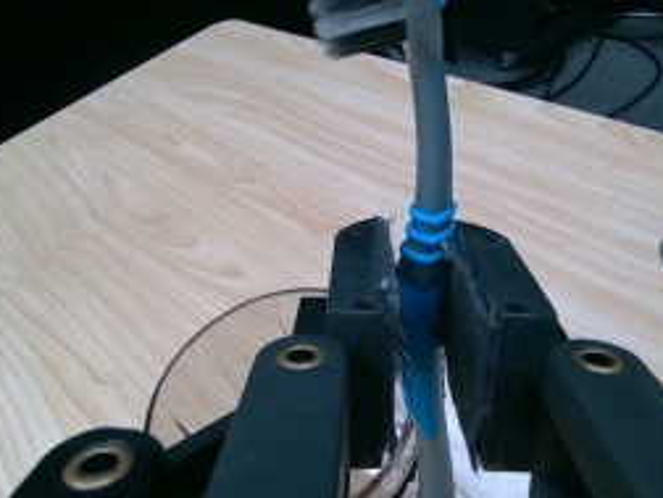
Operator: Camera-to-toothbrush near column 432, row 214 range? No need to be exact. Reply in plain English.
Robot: I'd estimate 9 cm.
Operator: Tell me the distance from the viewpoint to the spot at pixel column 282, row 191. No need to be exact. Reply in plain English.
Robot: About 40 cm from the camera.
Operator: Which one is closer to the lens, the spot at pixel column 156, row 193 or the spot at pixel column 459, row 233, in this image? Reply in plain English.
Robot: The spot at pixel column 459, row 233, it seems.
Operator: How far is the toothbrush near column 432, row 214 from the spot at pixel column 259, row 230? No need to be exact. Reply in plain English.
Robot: About 29 cm apart.
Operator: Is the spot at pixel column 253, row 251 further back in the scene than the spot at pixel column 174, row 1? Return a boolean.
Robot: False
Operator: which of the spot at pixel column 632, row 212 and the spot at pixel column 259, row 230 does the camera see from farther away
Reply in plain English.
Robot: I think the spot at pixel column 259, row 230.
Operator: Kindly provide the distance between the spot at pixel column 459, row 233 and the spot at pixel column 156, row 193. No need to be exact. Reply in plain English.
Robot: Around 37 cm, point to point.
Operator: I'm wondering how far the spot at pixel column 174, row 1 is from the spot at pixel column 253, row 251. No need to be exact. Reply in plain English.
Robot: My estimate is 64 cm.
